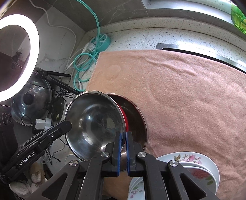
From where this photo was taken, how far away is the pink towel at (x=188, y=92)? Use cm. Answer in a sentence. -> The estimated depth of the pink towel at (x=188, y=92) from the camera is 18.2 cm.
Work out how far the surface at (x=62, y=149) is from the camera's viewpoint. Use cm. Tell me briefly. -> The depth of the surface at (x=62, y=149) is 37.3 cm.
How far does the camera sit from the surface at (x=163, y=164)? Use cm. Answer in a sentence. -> The surface at (x=163, y=164) lies at roughly 6.4 cm from the camera.
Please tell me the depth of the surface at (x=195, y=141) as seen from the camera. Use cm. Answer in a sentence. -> From the lens, the surface at (x=195, y=141) is about 15.0 cm away.
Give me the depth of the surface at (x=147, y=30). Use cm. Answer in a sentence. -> The z-distance from the camera to the surface at (x=147, y=30) is 32.3 cm.
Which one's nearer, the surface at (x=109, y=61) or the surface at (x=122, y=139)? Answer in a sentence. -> For the surface at (x=109, y=61) versus the surface at (x=122, y=139), closer to the camera is the surface at (x=122, y=139).
